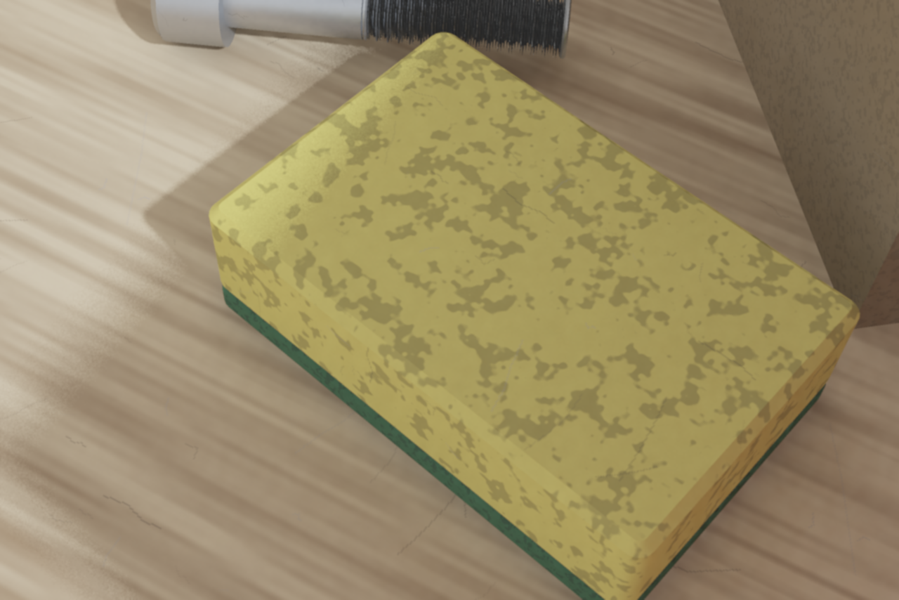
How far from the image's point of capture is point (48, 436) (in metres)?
0.27

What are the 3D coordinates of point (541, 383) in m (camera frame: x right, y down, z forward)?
(0.016, 0.015, 0.240)

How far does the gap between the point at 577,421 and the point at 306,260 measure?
0.06 meters

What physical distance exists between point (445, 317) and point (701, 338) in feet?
0.15

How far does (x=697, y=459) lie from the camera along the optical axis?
0.763ft

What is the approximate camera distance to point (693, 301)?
0.823 feet

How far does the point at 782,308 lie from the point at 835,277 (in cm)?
4.5

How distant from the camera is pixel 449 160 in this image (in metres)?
0.27

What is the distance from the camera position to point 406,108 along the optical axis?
27.5 cm

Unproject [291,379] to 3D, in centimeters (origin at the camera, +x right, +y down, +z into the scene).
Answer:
(-3.1, 1.6, 27.5)

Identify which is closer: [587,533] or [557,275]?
[587,533]

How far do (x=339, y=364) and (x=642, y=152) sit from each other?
94 mm

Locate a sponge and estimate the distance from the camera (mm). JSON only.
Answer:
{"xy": [530, 313], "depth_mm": 248}

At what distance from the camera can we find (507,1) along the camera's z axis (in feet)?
1.02

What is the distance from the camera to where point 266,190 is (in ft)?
0.86

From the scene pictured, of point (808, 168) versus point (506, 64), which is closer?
point (808, 168)

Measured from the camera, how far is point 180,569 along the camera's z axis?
25.1 centimetres

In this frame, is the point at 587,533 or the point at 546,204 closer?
the point at 587,533
